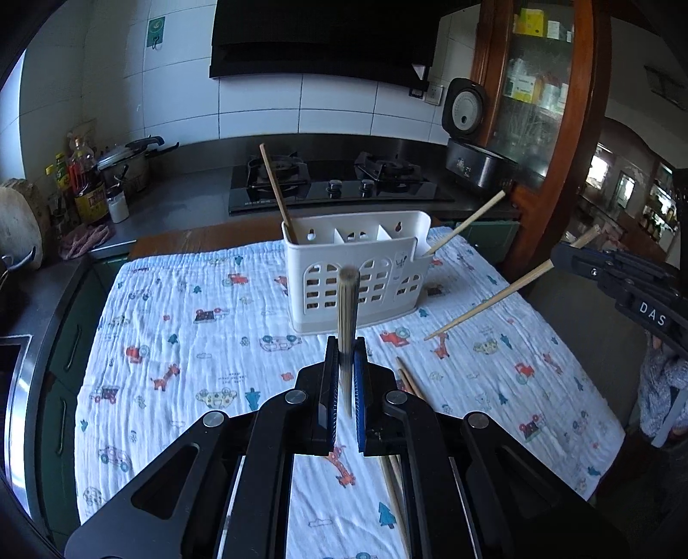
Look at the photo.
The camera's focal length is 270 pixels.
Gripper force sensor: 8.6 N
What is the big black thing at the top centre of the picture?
It looks like a range hood mounted on the tiled wall.

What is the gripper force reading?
The gripper force sensor reads 8.6 N.

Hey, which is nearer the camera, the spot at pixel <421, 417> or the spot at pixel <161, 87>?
the spot at pixel <421, 417>

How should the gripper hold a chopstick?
Grip it gently but firmly near the middle so it doesn't slip or tilt.

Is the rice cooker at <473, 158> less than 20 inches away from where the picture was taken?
no

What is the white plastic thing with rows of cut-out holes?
A utensil holder

